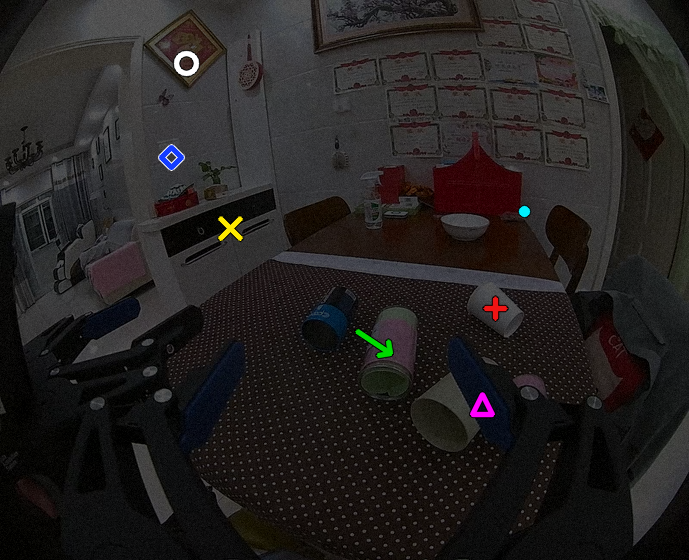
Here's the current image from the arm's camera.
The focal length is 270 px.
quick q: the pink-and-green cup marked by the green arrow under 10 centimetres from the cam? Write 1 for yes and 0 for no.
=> 0
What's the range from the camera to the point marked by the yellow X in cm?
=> 146.7 centimetres.
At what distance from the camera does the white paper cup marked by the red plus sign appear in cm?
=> 38.6 centimetres.
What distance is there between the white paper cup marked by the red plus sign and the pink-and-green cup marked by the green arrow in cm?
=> 21.1 centimetres.
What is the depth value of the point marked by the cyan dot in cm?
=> 113.2 centimetres.
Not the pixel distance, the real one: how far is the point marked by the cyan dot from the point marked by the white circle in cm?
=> 230.6 centimetres.
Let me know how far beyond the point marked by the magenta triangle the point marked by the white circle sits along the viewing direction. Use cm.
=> 109.2 centimetres.
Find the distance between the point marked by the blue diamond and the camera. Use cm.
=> 131.2 centimetres.
